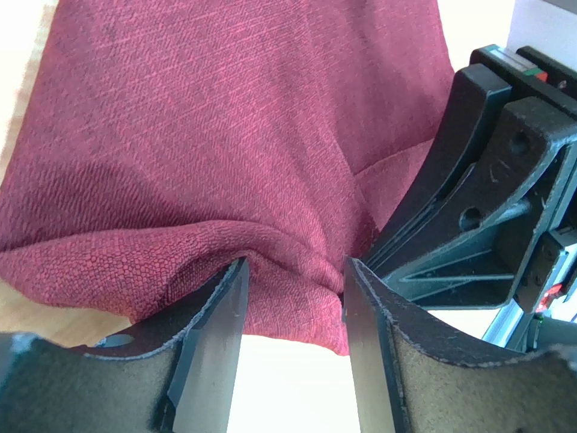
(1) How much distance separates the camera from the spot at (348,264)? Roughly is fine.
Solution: I'd say 6 inches.
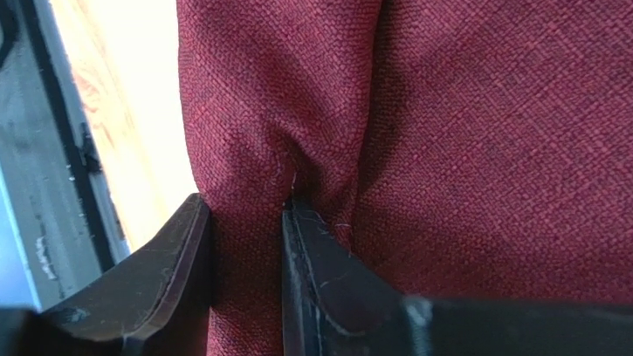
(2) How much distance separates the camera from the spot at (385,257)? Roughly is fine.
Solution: I'd say 6 inches.
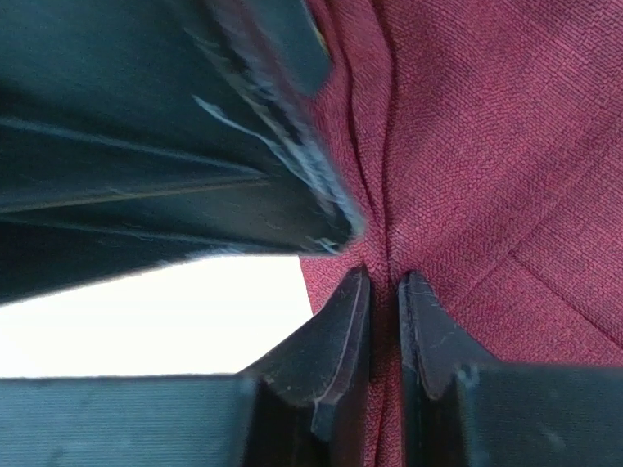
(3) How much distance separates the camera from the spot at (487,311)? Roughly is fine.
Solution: I'd say 6 inches.
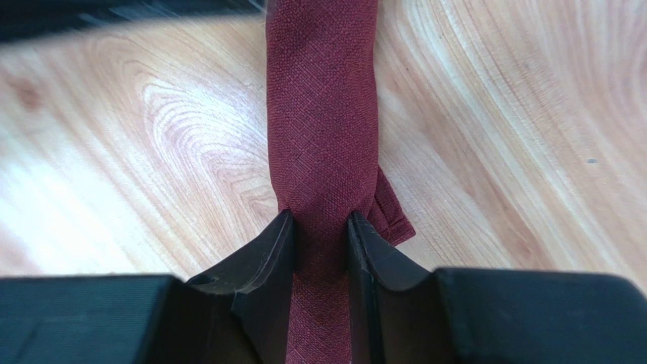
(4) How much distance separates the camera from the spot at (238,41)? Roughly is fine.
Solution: I'd say 6 inches.
